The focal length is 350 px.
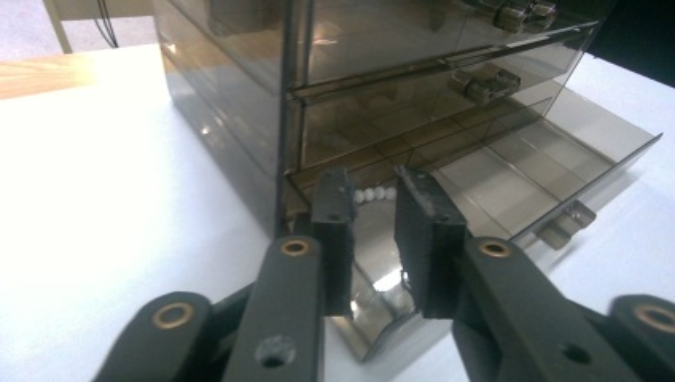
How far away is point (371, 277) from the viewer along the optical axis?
13.7cm

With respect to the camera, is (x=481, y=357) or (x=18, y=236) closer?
(x=481, y=357)

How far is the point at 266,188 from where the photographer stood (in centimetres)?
13.2

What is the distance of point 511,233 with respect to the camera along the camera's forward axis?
0.567ft

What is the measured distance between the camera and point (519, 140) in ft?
0.77

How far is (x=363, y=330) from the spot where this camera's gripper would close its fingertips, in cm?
4.1

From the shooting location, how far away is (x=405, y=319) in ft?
0.30

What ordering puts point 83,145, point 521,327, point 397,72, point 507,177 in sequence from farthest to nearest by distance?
1. point 507,177
2. point 83,145
3. point 397,72
4. point 521,327

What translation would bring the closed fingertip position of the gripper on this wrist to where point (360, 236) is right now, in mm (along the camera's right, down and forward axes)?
(0, 18, 44)

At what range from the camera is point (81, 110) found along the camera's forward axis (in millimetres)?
199

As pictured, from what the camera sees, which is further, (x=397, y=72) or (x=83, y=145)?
(x=83, y=145)

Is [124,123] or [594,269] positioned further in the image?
[124,123]

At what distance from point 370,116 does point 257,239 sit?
71mm

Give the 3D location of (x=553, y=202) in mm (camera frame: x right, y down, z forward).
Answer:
(122, 7, 195)

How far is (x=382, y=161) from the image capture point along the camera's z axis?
0.18 m

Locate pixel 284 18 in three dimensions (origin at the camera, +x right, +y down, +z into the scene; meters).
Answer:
(-0.014, -0.044, 0.088)

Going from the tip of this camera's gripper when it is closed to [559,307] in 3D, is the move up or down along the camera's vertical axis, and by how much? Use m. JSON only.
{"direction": "down", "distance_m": 0.017}

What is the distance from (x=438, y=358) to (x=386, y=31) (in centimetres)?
11.4

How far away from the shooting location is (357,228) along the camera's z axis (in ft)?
0.52

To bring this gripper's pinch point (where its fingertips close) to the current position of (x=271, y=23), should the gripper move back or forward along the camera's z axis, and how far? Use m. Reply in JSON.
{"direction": "back", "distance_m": 0.019}

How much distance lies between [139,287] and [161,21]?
12.9cm

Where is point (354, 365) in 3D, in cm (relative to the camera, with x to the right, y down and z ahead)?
(0.6, 5.9, 11.8)

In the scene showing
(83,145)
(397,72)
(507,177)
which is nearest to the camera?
(397,72)

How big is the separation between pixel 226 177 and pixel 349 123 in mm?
77

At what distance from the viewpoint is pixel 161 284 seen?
12.9 centimetres

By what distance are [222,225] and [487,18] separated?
0.462ft

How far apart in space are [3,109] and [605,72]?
50.2cm
